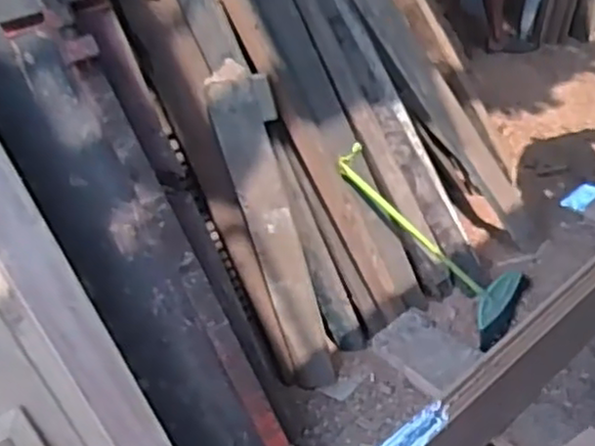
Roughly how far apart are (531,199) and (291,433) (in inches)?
54.75

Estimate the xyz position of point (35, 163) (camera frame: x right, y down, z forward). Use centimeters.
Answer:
(-50.5, -11.4, 150.5)

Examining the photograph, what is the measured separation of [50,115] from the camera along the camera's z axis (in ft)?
4.857

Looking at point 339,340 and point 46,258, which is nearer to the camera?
point 46,258

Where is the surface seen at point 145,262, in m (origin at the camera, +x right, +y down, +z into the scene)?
(-0.319, 0.089, 1.588)

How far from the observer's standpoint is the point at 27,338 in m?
1.426

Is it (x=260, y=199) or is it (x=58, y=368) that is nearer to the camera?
(x=58, y=368)

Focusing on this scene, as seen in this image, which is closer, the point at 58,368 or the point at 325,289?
the point at 58,368

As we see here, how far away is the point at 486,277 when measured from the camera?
6.986 feet

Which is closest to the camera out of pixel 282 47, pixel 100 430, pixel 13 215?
pixel 13 215

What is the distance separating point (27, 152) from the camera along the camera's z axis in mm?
1491

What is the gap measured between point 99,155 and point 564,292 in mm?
1032

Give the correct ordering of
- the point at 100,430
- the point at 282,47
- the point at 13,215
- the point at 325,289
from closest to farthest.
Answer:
the point at 13,215, the point at 100,430, the point at 282,47, the point at 325,289

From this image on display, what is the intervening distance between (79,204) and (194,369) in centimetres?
49.2

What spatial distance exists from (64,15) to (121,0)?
0.671 ft

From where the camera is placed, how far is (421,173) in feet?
6.758

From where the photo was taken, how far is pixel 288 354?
1.951 m

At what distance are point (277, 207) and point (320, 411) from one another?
59.8 cm

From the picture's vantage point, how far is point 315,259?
1.938 metres

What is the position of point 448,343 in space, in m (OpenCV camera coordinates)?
(0.213, 0.170, 0.934)

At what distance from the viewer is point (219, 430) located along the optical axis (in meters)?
1.808

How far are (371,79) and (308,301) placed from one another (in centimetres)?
65.5

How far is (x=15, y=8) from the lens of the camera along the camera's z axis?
139.8 centimetres
